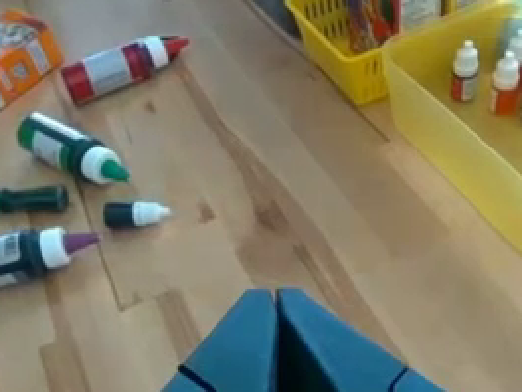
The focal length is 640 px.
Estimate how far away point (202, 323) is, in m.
0.407
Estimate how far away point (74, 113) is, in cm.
58.3
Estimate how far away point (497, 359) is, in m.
0.354
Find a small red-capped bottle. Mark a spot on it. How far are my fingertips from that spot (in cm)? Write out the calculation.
Where the fingertips would meet: pixel (284, 323), depth: about 10.9 cm
Small red-capped bottle: pixel (123, 66), depth: about 57.4 cm
Forward = object depth - fingertip depth = 57.4 - 10.9 = 46.5 cm
Right of the fingertips: about -9.9 cm
Down from the fingertips: about -15.0 cm
Straight-line distance = sqrt(forward^2 + right^2 + down^2) = sqrt(46.5^2 + (-9.9)^2 + (-15.0)^2) = 49.9 cm
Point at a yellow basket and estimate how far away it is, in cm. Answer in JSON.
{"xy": [317, 6], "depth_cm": 54.3}
